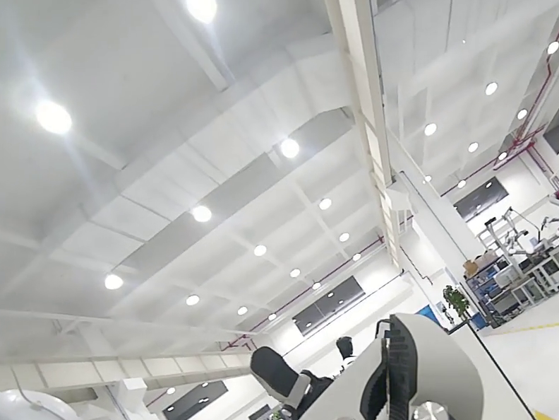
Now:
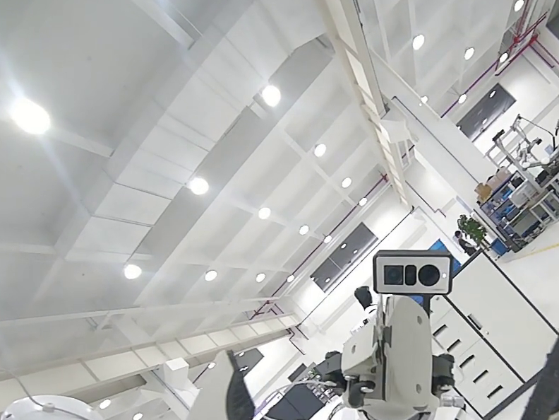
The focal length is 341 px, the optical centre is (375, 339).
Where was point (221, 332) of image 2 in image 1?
[189, 358]
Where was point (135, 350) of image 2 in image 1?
[94, 361]
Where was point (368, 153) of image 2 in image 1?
[369, 215]
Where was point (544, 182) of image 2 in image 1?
[526, 269]
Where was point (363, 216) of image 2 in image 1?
[354, 270]
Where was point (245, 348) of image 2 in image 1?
[211, 379]
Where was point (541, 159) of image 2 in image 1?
[525, 248]
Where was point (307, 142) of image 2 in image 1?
[314, 194]
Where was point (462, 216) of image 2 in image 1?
[448, 287]
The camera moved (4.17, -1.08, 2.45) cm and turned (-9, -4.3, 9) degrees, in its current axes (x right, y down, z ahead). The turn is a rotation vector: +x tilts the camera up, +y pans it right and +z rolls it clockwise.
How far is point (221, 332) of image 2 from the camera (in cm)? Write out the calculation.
Match in image 1: (189, 358)
Lens distortion: too large to triangulate
Estimated depth ≈ 702.6 cm
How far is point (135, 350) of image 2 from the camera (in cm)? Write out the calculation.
Match in image 1: (94, 361)
Lens distortion: too large to triangulate
Estimated depth ≈ 547.6 cm
